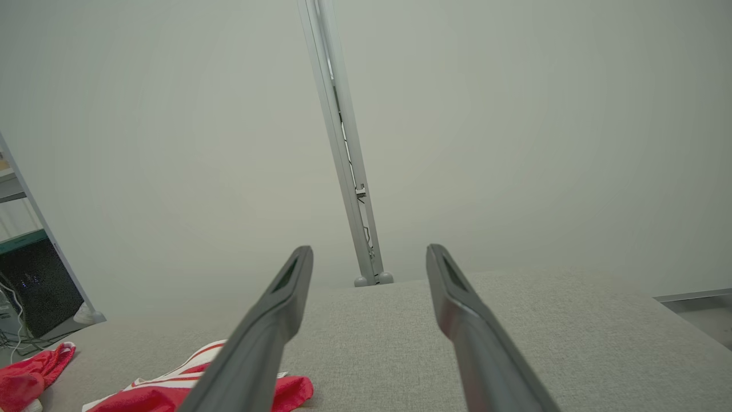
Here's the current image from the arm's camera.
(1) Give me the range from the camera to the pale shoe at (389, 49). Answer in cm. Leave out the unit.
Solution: not in frame
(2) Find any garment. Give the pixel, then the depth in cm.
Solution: (166, 395), 23.8 cm
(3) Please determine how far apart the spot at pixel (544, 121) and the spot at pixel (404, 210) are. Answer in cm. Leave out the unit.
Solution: 36.9
